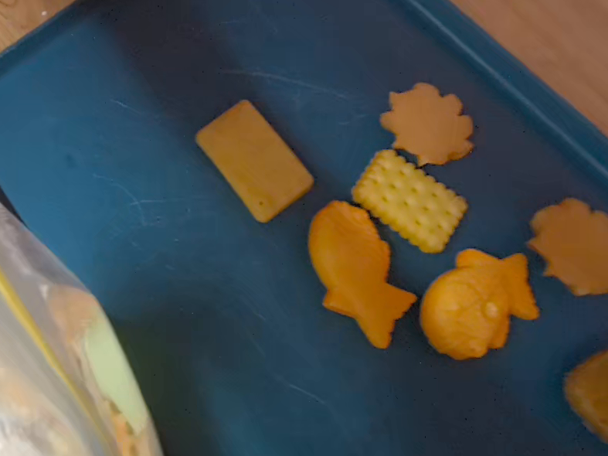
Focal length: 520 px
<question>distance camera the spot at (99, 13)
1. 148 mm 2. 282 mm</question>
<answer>2</answer>
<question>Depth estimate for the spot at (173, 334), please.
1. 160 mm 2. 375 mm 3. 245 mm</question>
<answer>3</answer>
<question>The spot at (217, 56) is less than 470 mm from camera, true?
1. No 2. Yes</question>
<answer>2</answer>
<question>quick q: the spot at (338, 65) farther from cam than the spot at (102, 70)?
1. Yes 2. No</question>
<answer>1</answer>
